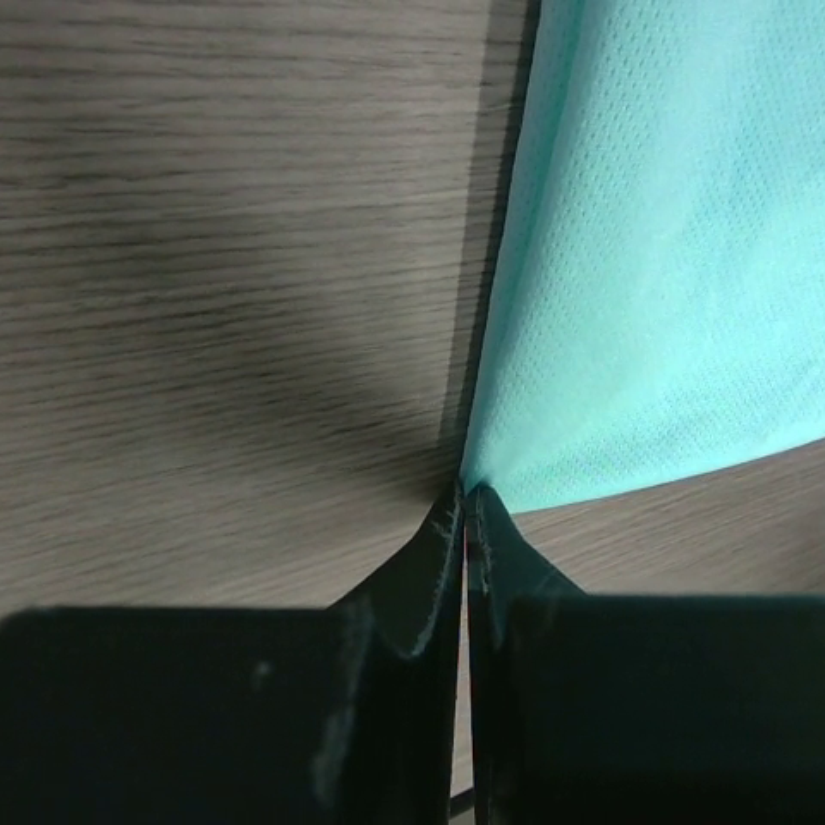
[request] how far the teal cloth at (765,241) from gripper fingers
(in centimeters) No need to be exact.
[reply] 8 centimeters.
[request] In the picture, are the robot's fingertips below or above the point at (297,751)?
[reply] Above.
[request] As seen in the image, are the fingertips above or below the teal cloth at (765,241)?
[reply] Below.
